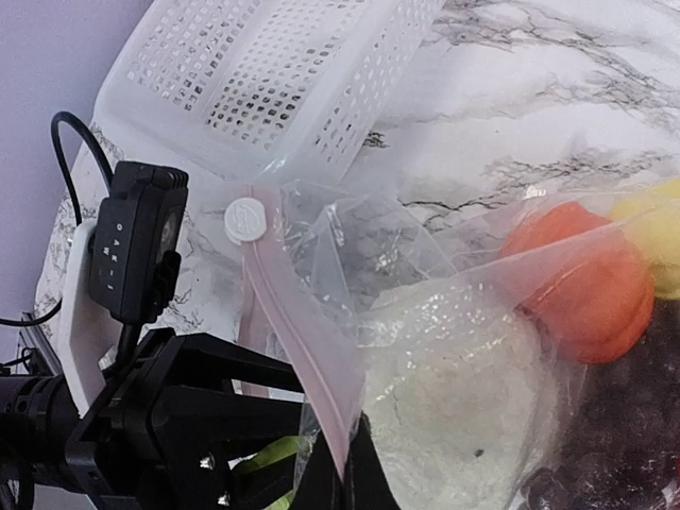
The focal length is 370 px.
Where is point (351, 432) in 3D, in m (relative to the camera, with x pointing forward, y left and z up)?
(0.079, -0.005, -0.043)

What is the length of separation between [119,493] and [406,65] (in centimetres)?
28.8

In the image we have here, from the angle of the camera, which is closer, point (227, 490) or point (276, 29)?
point (227, 490)

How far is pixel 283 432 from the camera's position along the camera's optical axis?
0.121m

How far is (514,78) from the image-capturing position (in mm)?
213

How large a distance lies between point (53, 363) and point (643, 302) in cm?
67.9

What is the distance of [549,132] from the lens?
19.7 cm

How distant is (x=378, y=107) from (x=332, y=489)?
0.232m

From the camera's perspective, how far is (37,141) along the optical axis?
0.496 meters

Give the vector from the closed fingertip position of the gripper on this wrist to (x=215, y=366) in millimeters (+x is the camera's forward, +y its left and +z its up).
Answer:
(53, 51, 3)

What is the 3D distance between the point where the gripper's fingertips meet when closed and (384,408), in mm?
127

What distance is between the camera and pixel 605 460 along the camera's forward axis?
139 millimetres

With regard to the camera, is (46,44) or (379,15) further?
(46,44)

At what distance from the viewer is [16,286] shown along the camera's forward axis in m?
0.525

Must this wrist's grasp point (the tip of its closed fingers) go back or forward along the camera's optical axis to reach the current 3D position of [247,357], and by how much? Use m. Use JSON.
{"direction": "forward", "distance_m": 0.058}

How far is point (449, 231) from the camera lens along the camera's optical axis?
0.715 feet

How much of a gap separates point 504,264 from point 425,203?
2.77 inches

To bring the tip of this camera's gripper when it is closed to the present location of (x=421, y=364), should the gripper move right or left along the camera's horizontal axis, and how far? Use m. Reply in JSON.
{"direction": "right", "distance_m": 0.052}

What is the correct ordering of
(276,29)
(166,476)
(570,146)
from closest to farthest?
1. (166,476)
2. (570,146)
3. (276,29)

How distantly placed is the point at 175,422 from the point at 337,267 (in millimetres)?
151

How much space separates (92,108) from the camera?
0.577 meters

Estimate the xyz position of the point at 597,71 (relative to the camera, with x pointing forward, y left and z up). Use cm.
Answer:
(18.4, -18.4, 12.4)

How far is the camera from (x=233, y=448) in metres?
0.153

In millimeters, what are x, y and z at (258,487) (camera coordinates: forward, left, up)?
(124, 29, -94)

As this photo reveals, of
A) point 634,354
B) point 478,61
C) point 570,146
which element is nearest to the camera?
point 634,354

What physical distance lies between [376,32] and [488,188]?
0.118 metres

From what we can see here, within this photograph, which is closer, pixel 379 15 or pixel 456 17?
pixel 379 15
